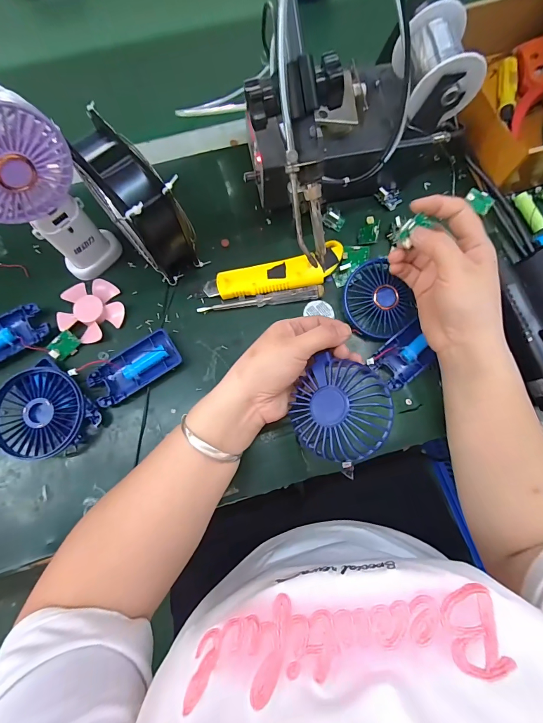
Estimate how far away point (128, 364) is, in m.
0.344
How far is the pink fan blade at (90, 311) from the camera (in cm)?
36.8
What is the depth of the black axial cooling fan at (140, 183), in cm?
33.0
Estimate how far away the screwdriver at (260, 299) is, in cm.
36.8
